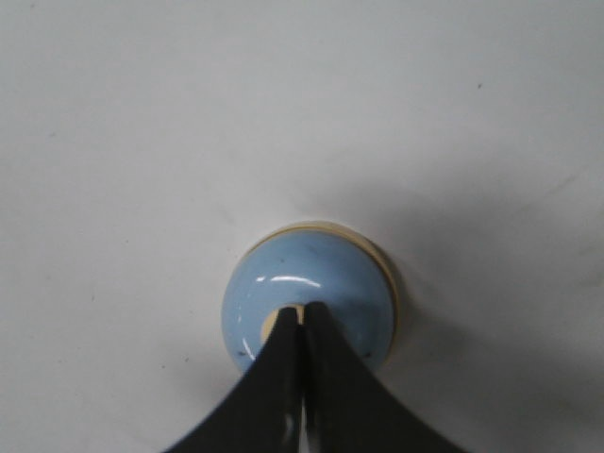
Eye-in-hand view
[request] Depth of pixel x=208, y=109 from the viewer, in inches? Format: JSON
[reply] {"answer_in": 7.3}
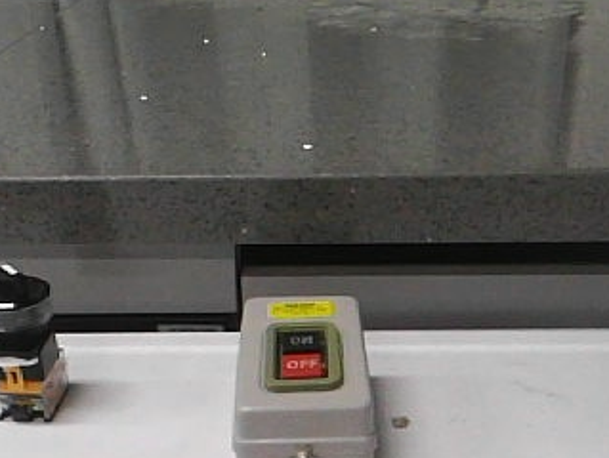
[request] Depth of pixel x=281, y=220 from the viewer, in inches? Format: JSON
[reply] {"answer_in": 19.6}
